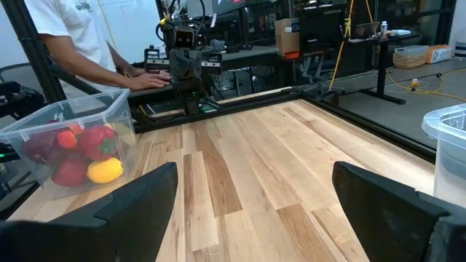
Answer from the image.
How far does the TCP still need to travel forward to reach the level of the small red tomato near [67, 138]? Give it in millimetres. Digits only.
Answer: 281
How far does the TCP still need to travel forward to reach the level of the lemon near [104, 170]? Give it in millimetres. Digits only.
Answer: 308
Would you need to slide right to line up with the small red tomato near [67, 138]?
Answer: No
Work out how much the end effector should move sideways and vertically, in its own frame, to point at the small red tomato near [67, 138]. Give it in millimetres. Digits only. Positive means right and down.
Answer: -307, 99
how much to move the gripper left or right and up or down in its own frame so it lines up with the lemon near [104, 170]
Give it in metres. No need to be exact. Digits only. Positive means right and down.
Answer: -0.27, 0.18
